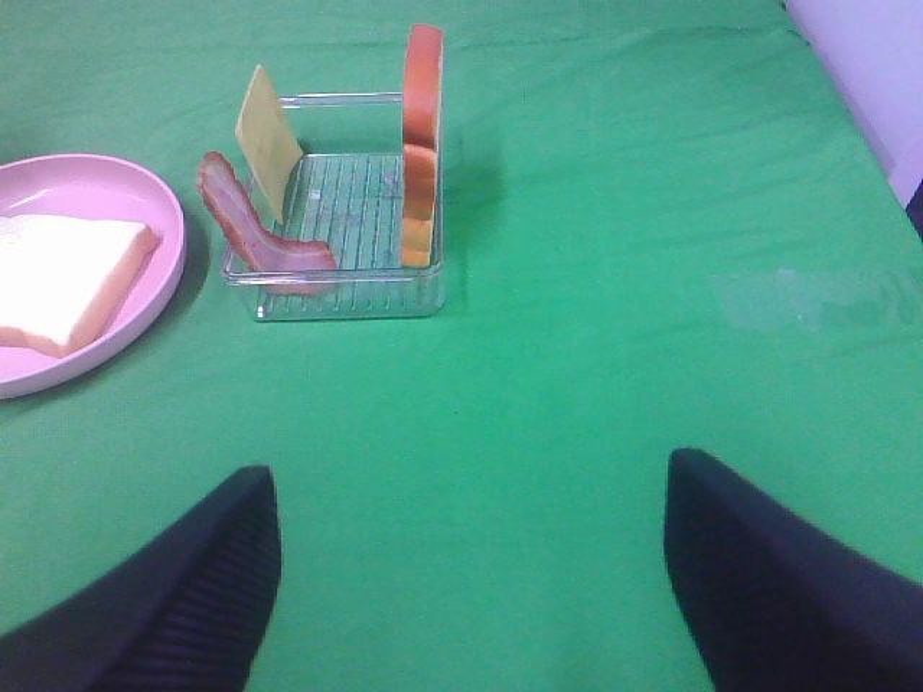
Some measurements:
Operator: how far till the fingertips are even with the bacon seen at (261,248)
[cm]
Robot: 36.4
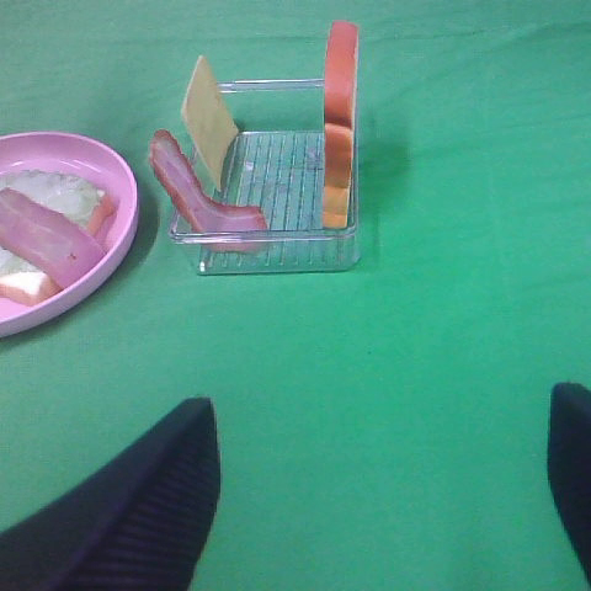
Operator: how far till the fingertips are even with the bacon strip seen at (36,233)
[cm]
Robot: 34.1
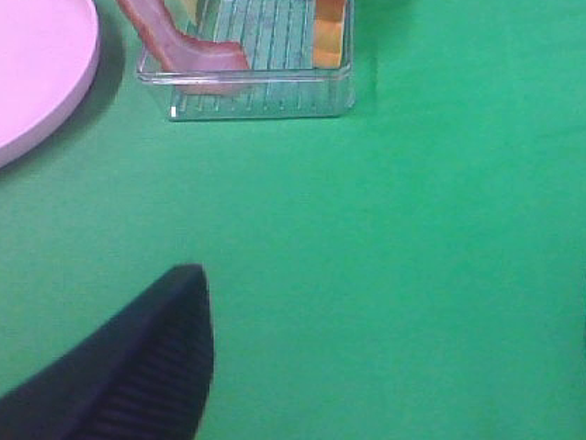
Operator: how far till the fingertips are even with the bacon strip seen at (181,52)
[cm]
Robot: 36.7
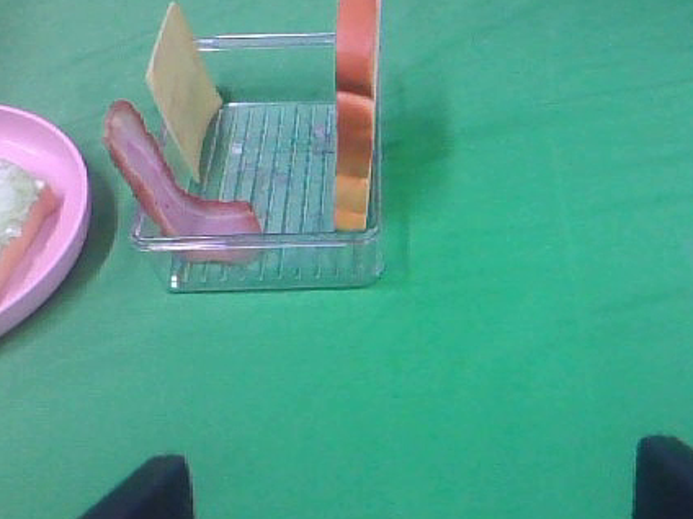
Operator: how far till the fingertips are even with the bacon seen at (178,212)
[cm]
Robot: 36.7
